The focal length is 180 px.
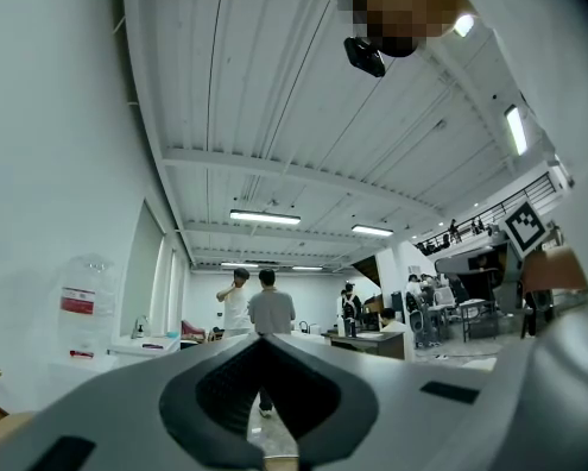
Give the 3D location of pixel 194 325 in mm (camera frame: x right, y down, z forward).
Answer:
(-2784, 2603, 4237)

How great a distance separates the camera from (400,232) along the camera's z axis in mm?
5054

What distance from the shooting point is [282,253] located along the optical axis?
5.399 m

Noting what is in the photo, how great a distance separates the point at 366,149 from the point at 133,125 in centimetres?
280.0

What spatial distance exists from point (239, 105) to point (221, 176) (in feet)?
3.879

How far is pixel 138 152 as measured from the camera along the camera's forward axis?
138.6cm

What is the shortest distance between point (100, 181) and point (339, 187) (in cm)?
281.8

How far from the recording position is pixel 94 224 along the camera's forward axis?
2.645ft

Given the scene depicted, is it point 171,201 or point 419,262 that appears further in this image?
point 419,262

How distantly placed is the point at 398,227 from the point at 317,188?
3.199 m

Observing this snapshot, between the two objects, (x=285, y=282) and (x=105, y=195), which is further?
(x=285, y=282)

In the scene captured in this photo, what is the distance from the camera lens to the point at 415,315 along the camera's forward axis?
3740 mm

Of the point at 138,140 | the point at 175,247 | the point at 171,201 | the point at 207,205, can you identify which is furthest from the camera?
the point at 175,247

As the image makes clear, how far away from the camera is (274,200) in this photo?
259.4cm

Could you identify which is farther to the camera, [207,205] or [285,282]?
[285,282]

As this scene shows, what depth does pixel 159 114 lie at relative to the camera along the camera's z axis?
1376 mm

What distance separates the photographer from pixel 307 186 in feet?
9.771

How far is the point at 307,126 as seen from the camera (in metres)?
1.949

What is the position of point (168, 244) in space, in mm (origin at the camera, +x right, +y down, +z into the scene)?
(-2636, 172, 3176)

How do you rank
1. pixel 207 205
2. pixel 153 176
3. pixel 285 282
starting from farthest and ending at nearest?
pixel 285 282 → pixel 207 205 → pixel 153 176

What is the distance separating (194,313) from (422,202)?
6.528 metres

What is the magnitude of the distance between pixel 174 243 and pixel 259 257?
240.3cm

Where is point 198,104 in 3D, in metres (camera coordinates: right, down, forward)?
(-0.910, -1.377, 1.435)
